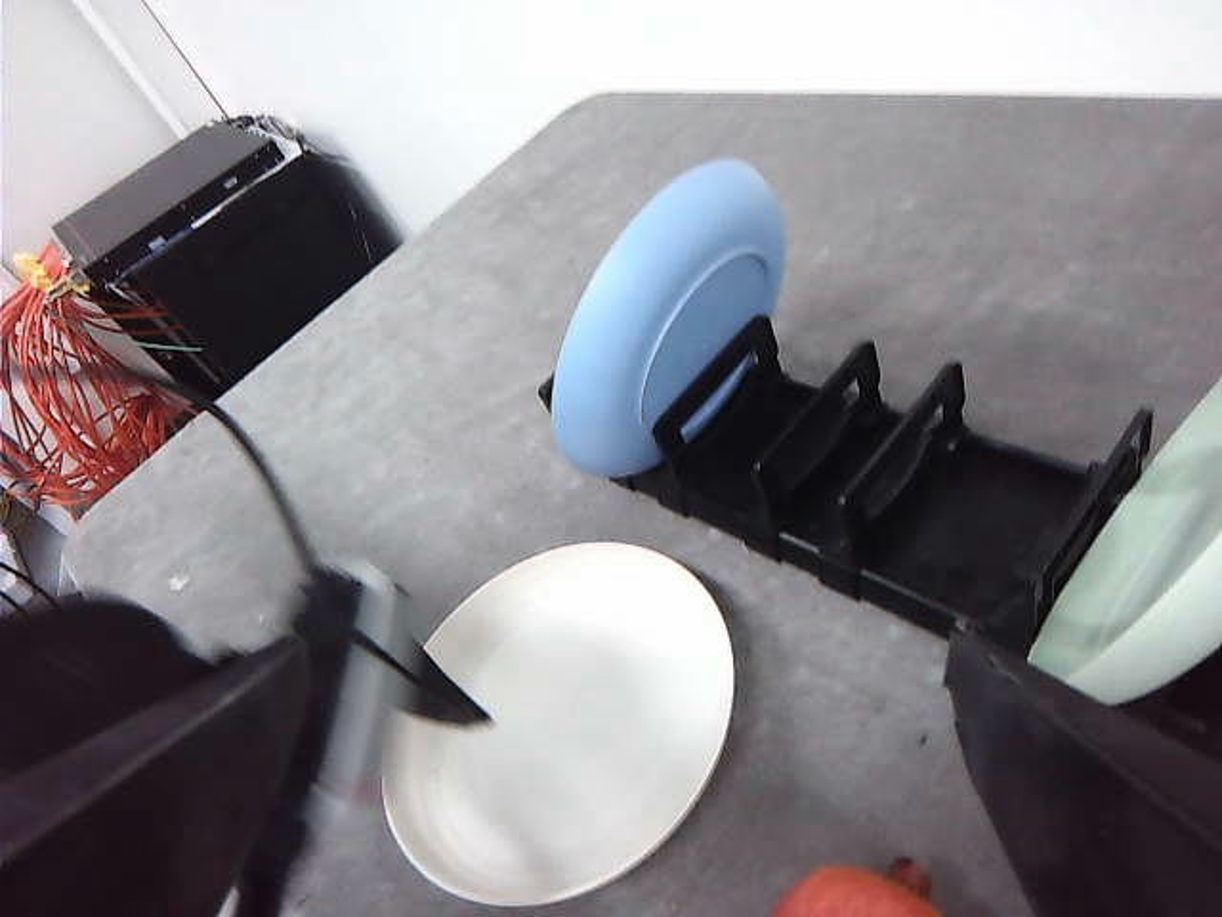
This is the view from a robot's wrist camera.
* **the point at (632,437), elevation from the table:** 8 centimetres
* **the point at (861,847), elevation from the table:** 0 centimetres
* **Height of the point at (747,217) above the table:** 15 centimetres
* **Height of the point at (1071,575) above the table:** 2 centimetres
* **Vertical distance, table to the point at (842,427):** 3 centimetres
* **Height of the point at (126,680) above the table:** 24 centimetres
